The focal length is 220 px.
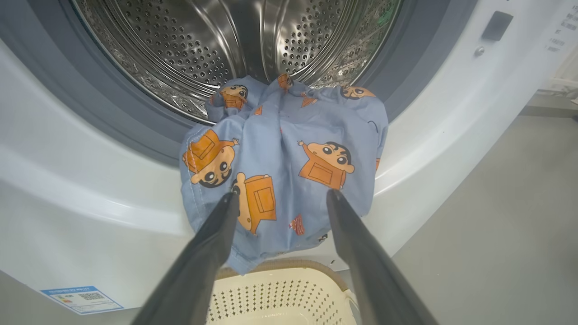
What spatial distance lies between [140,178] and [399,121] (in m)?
0.267

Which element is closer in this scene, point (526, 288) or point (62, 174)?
point (62, 174)

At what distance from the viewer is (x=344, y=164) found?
196mm

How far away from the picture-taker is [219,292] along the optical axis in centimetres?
32.4

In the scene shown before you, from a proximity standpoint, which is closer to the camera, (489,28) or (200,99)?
(489,28)

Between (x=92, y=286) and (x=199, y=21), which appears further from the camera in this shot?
(x=199, y=21)

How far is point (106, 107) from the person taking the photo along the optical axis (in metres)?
0.163

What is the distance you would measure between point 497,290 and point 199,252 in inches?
27.71

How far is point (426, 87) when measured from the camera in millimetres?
213

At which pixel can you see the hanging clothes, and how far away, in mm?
(280, 171), 195 mm

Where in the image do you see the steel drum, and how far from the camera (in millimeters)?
[216, 49], 492 millimeters

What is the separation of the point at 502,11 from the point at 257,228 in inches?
10.80

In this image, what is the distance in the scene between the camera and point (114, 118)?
16.8cm

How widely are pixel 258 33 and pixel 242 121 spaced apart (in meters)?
0.348

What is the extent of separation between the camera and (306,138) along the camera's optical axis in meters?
0.205

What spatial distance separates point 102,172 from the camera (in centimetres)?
19.2

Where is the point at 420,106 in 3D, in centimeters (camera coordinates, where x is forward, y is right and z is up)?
(22.7, 13.8, 5.1)

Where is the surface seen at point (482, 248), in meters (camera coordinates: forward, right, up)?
(0.553, 0.510, -0.244)

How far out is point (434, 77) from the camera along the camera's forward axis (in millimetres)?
207
